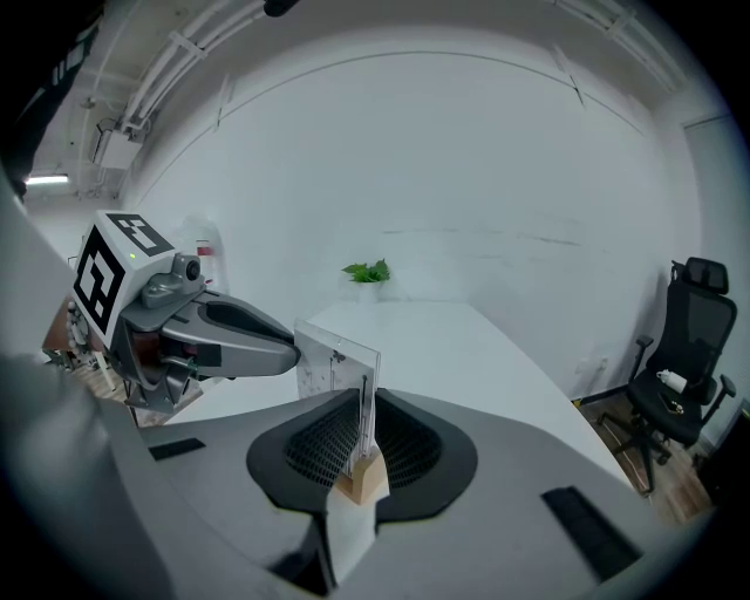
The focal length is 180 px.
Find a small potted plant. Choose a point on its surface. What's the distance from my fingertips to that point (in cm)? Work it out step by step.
Where the fingertips would meet: pixel (363, 384), depth: about 10.7 cm
Small potted plant: pixel (366, 273), depth: about 71.6 cm
Ahead = object depth - fingertip depth = 71.6 - 10.7 = 60.9 cm
Right of the fingertips: about -2.6 cm
Down from the fingertips: about -16.5 cm
Total distance = sqrt(ahead^2 + right^2 + down^2) = sqrt(60.9^2 + (-2.6)^2 + (-16.5)^2) = 63.1 cm
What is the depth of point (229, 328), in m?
0.115
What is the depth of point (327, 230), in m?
0.762
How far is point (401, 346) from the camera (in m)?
0.421
